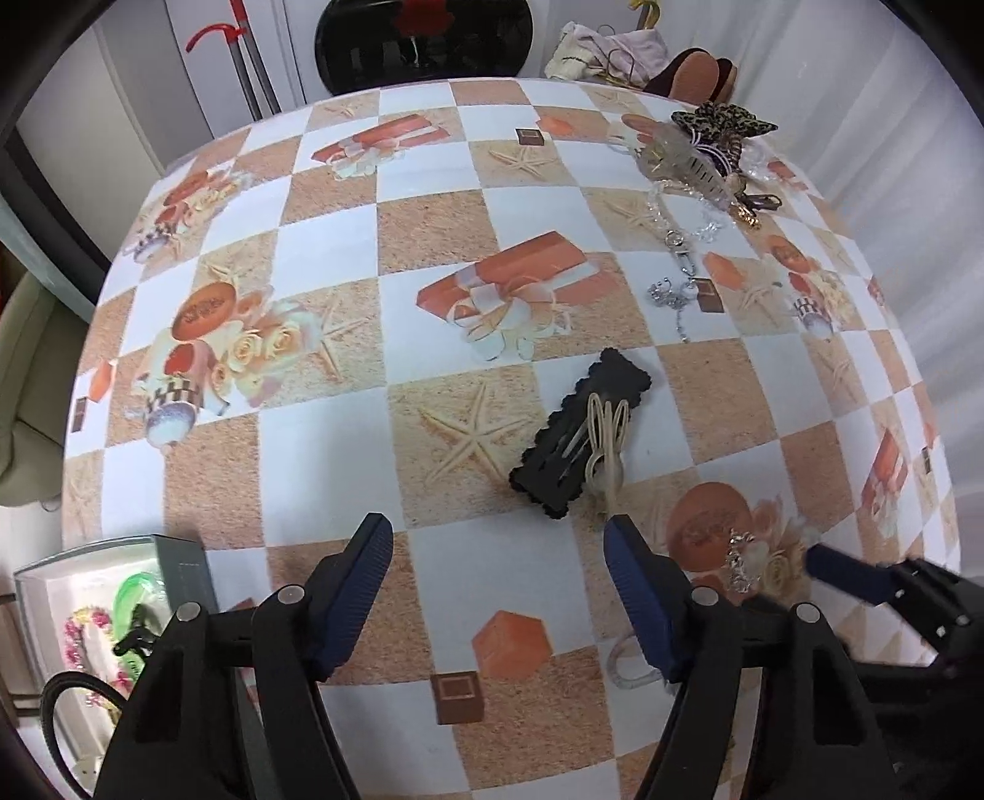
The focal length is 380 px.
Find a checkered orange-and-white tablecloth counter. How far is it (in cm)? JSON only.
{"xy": [344, 258], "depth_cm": 18.5}
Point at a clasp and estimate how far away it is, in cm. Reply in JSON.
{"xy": [685, 261], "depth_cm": 20.3}
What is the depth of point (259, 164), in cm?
21.2
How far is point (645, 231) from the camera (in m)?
0.208
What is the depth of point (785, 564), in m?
0.148
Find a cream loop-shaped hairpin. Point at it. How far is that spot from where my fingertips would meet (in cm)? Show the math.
Where the fingertips would meet: pixel (495, 518), depth: about 13.1 cm
Cream loop-shaped hairpin: pixel (606, 437), depth: about 15.4 cm
Forward = object depth - fingertip depth = 15.4 - 13.1 = 2.3 cm
Right of the fingertips: about 4.6 cm
Down from the fingertips: about -2.8 cm
Distance = sqrt(forward^2 + right^2 + down^2) = sqrt(2.3^2 + 4.6^2 + (-2.8)^2) = 5.9 cm
